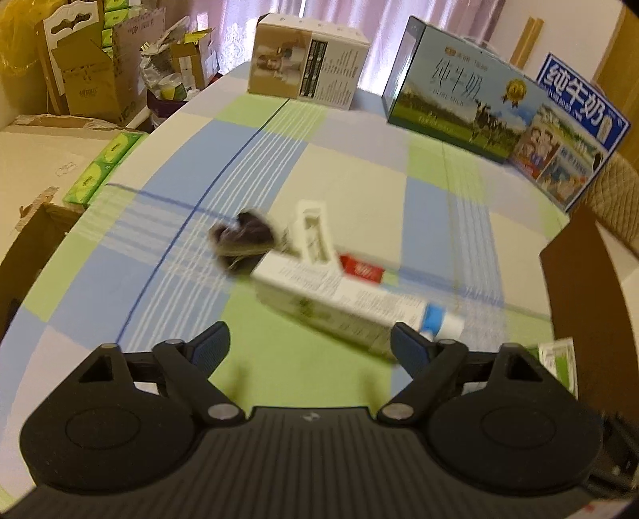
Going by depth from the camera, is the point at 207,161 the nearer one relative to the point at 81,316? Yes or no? no
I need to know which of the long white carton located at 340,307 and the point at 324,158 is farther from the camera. the point at 324,158
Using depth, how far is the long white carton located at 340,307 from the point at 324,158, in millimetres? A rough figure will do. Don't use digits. two hundred forty-five millimetres
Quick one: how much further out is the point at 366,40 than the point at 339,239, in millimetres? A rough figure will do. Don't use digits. eighty-six millimetres
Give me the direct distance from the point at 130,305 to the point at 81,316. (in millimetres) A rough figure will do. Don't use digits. fifty millimetres
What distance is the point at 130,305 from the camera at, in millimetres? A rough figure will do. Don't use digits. two hundred fifteen millimetres
